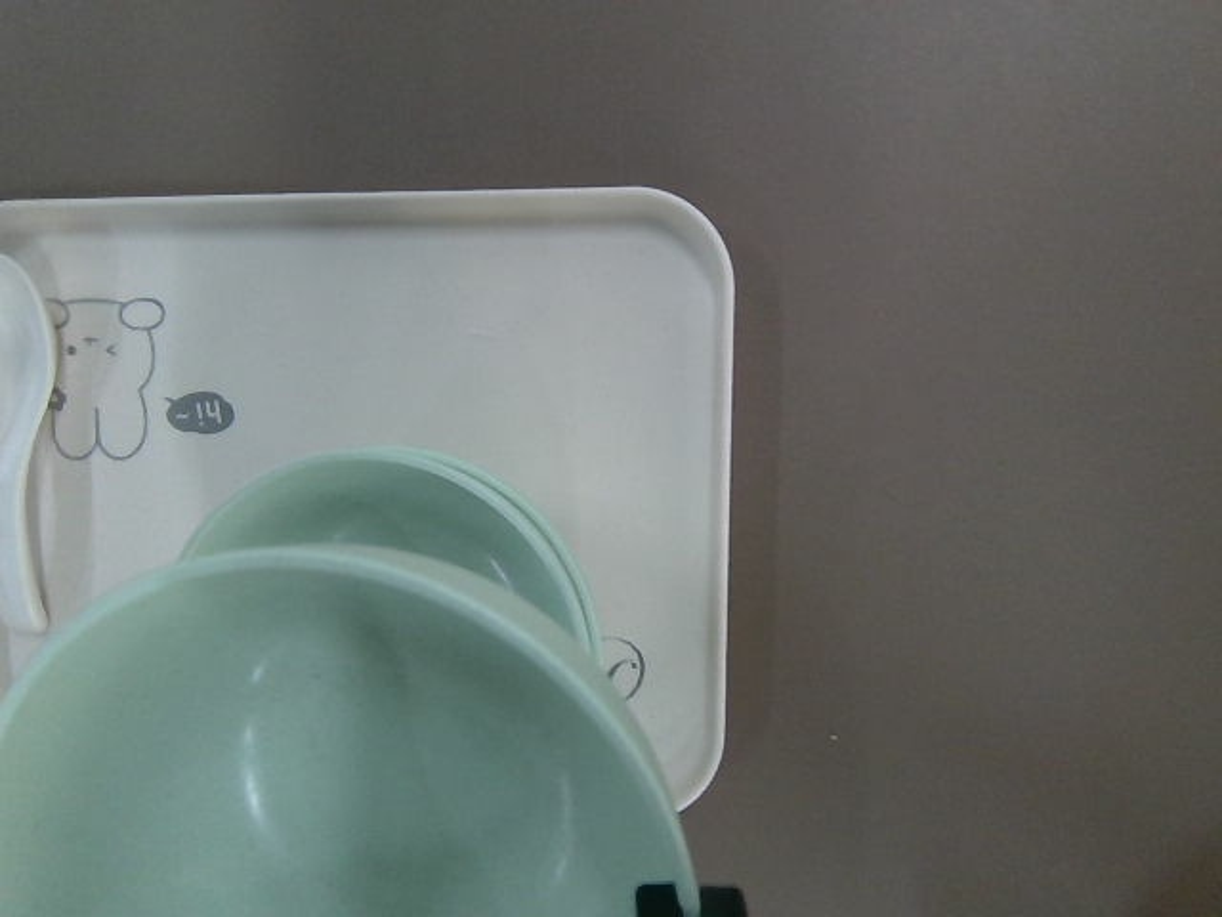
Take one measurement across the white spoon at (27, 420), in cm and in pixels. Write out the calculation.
Actual size ≈ 13.6 cm
Edge pixels: (27, 277), (27, 631)
Size in pixels = 631 - 277 = 354 px
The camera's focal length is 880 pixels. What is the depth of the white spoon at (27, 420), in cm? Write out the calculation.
Depth = focal length · actual size / size in pixels = 880 · 13.6 / 354 = 33.8 cm
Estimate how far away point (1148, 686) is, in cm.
29.4
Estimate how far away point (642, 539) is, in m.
0.315
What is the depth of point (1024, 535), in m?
0.297
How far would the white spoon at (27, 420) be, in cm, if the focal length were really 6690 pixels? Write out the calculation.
Depth = focal length · actual size / size in pixels = 6690 · 13.6 / 354 = 257.0 cm
